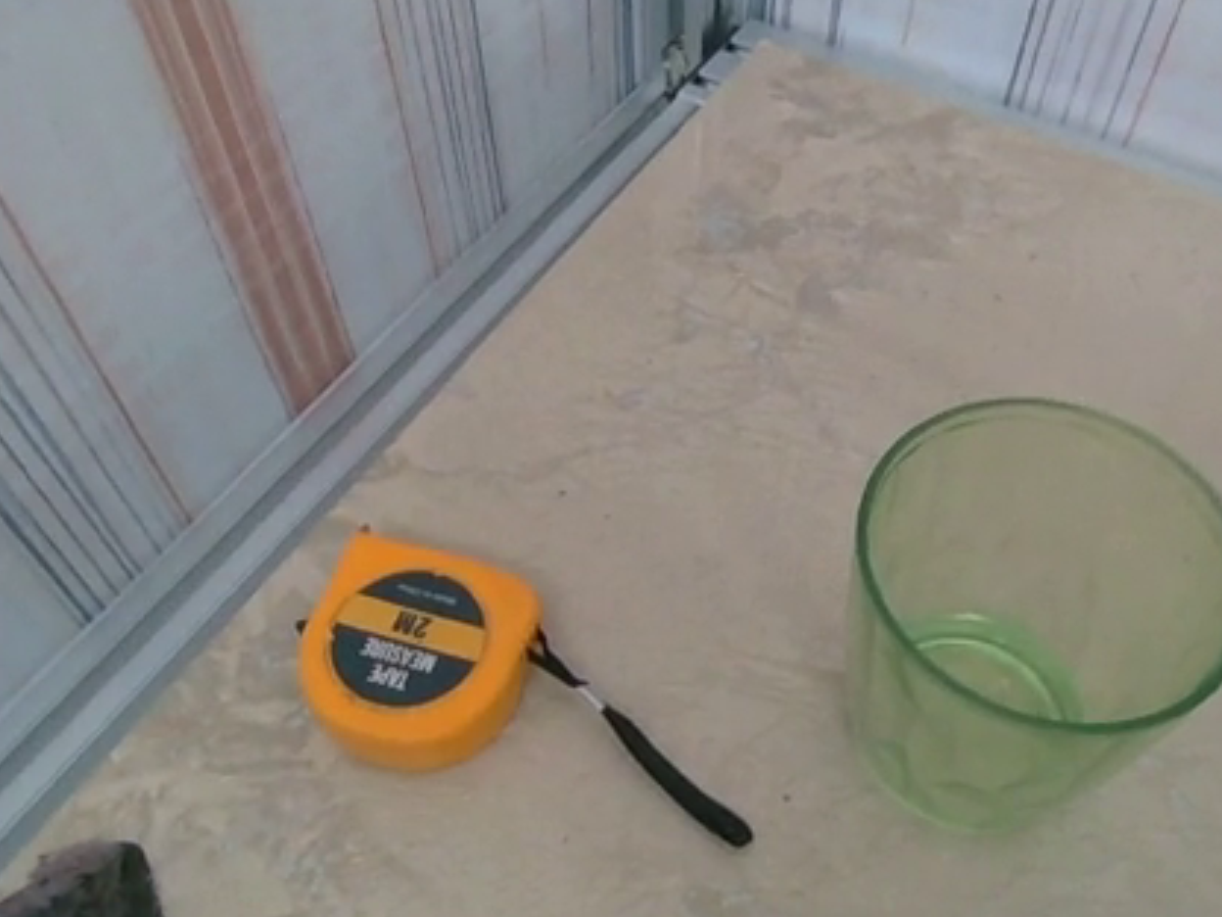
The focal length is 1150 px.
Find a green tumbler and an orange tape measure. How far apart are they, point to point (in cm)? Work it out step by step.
Green tumbler: at (1050, 606), depth: about 32.3 cm
Orange tape measure: at (418, 651), depth: about 30.3 cm
Offset across the image: about 17.4 cm
Depth offset = 32.3 - 30.3 = 2.0 cm
Total distance = sqrt(offset across the image^2 + depth offset^2) = sqrt(17.4^2 + 2.0^2) = 17.5 cm
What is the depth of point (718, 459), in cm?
36.8
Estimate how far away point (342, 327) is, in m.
0.43
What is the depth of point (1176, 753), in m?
0.31
